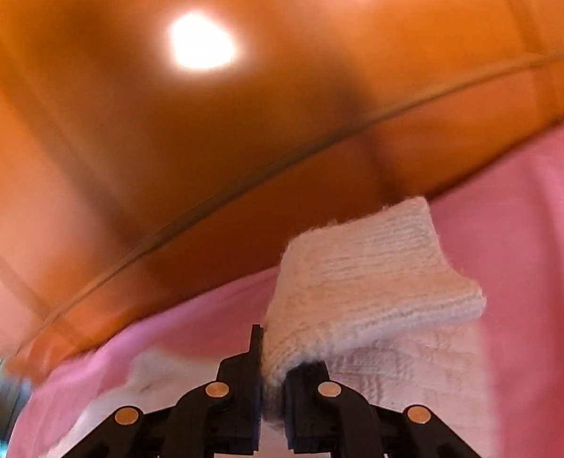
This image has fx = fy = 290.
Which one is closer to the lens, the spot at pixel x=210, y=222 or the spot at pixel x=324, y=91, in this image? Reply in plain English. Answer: The spot at pixel x=324, y=91 is closer.
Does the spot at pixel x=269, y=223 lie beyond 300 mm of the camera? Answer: yes
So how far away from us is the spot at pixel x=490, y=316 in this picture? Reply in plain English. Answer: That's 218 mm.
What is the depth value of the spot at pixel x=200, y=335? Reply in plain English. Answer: I'd say 417 mm.
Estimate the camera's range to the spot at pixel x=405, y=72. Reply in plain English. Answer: Roughly 365 mm from the viewpoint.
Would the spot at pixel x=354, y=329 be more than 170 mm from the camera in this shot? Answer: no
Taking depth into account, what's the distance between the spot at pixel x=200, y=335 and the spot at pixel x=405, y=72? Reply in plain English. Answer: About 516 mm.
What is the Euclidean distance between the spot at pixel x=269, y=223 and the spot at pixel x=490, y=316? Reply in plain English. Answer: About 328 mm, straight-line.
